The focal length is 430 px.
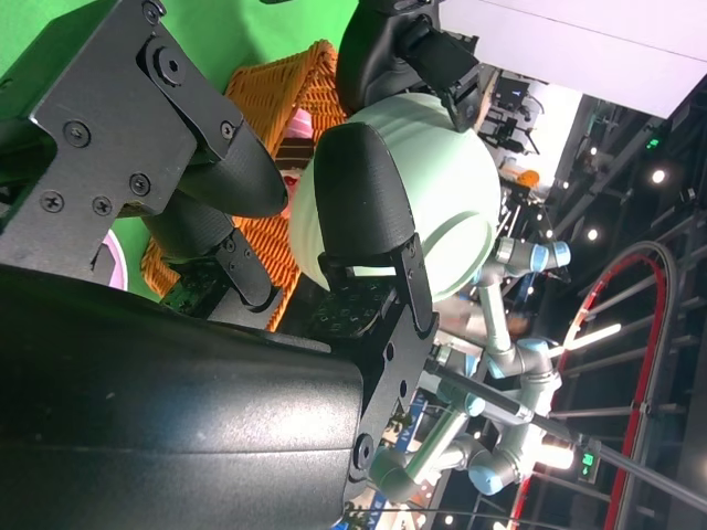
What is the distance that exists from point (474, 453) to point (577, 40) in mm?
2238

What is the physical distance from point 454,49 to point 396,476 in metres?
1.337

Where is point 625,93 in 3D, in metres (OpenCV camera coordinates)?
(1.563, -1.001, 2.481)

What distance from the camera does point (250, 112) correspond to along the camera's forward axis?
1.269ft

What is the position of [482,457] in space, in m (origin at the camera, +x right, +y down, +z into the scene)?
(0.449, 0.704, 1.547)

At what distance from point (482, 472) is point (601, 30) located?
7.488 feet

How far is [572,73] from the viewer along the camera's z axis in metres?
2.525

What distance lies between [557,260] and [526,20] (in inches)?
73.59

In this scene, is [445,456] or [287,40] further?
[445,456]

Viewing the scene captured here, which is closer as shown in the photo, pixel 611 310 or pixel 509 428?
pixel 509 428

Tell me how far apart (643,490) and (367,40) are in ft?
12.667

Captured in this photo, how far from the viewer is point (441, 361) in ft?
4.778

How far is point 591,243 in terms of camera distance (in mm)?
5699

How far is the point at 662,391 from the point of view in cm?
358.6

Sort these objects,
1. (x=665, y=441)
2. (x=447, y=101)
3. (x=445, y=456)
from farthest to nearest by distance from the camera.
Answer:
(x=665, y=441) > (x=445, y=456) > (x=447, y=101)

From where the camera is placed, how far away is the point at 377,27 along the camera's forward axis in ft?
0.998

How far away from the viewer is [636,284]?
485.6 centimetres

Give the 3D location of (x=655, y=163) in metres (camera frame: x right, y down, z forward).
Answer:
(3.557, -1.202, 5.078)

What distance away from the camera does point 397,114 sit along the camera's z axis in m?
0.319

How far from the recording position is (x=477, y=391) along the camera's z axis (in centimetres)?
88.5

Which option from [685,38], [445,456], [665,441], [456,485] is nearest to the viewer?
[445,456]

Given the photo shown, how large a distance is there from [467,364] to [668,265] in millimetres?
3834

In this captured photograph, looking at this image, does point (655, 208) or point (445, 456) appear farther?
point (655, 208)
